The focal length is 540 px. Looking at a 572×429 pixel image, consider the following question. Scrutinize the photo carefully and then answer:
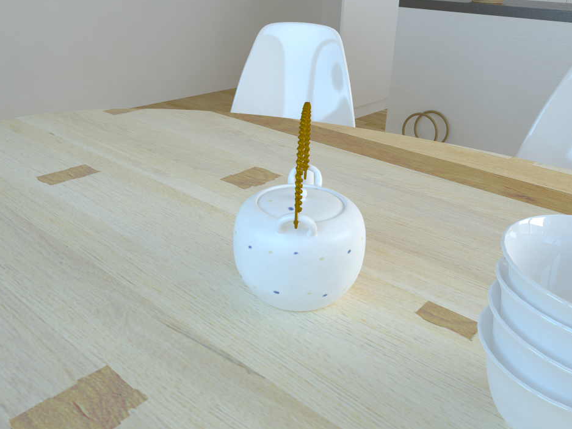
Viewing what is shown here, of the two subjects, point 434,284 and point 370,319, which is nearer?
point 370,319

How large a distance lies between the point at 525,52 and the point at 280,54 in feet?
3.36

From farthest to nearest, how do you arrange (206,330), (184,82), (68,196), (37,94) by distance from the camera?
(184,82) > (37,94) > (68,196) > (206,330)

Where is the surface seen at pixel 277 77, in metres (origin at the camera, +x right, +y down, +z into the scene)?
(-0.03, -0.44, 1.71)

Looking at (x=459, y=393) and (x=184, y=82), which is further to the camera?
(x=184, y=82)

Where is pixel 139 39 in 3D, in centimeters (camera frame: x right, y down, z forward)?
(-109, -129, 393)

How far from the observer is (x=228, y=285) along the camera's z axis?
24.8 inches

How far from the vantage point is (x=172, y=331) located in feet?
1.81

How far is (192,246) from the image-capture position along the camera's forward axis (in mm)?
707

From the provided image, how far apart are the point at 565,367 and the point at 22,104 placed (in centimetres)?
370

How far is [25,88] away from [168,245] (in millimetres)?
3219

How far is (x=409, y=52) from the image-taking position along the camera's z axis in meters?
2.37

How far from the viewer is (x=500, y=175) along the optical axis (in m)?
0.99

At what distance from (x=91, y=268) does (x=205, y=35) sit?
406cm

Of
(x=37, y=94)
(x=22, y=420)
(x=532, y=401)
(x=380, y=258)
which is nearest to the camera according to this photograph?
(x=532, y=401)

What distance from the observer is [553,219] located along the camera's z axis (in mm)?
454

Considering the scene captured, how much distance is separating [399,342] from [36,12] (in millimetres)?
3521

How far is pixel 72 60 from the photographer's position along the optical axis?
142 inches

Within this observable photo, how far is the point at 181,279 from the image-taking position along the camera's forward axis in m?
0.64

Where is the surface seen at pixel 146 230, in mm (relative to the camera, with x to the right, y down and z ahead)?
(-191, 22, 742)

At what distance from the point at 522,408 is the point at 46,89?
371cm

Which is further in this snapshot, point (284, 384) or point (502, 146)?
point (502, 146)

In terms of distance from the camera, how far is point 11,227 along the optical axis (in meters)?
0.74
